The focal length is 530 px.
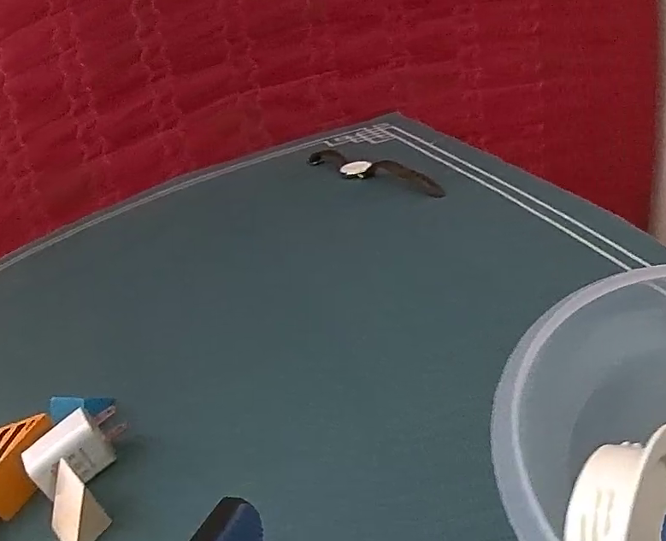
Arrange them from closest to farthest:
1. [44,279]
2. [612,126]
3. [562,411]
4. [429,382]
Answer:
[562,411] < [429,382] < [44,279] < [612,126]

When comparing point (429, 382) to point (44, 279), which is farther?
point (44, 279)

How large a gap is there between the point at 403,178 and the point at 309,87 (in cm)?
25.6

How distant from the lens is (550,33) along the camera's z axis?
69.0cm

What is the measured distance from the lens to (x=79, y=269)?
474 millimetres

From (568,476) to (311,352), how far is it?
155 millimetres

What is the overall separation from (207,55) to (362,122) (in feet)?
0.722

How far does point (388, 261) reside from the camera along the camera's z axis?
35.9 centimetres

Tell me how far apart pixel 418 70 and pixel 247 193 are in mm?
304

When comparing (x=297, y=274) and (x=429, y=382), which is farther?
(x=297, y=274)

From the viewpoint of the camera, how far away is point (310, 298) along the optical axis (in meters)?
0.340

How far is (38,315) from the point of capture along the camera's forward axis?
417 mm

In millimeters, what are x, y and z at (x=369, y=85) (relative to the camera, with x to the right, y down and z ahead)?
(37, -242, 662)

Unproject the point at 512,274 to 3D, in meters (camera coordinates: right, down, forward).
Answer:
(0.111, 0.002, 0.318)

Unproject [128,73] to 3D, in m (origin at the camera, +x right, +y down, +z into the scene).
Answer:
(-0.255, -0.238, 0.576)

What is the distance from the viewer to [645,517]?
4.78 inches

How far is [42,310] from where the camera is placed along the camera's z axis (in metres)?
0.423

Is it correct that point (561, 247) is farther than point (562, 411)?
Yes

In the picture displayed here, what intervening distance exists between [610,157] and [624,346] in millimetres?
711

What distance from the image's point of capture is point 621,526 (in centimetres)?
11.4

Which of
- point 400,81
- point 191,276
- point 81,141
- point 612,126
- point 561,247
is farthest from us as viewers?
point 612,126

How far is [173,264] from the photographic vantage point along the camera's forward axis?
42.9 cm

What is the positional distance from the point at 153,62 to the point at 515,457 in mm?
595
